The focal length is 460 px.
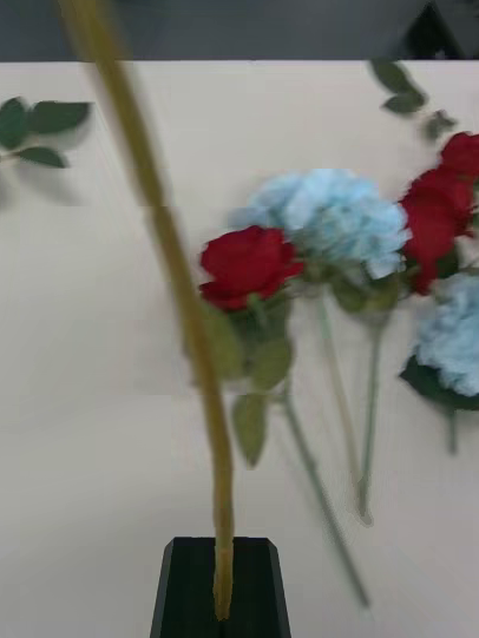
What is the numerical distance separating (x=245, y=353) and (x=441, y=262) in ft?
0.85

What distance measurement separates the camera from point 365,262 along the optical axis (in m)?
0.44

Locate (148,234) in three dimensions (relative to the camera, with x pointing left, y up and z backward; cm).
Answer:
(8.2, 7.6, -41.2)

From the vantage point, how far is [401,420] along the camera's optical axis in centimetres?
43.5

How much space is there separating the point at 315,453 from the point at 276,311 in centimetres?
12.8

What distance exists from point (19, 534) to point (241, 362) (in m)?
0.19

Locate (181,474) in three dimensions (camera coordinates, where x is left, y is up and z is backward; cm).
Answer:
(4.3, -11.5, -34.1)

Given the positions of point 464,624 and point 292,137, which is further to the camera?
point 292,137

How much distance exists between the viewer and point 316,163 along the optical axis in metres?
0.53

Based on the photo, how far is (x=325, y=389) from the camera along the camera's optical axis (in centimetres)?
41.7

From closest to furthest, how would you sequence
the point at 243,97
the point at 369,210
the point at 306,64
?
the point at 369,210, the point at 243,97, the point at 306,64

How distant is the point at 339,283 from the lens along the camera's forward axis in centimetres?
46.6

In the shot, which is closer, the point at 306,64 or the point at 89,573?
the point at 89,573

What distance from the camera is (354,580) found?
35.8 centimetres

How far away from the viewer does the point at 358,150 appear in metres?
0.57

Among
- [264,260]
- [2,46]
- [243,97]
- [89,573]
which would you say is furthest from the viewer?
[2,46]

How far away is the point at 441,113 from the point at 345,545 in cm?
59.8

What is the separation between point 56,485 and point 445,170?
563 mm

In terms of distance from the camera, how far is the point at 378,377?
1.459 feet

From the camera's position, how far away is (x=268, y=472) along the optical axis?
1.204 feet

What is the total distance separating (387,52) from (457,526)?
2.33 meters

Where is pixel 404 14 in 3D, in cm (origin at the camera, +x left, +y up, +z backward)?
(-84.0, 155.9, -236.9)
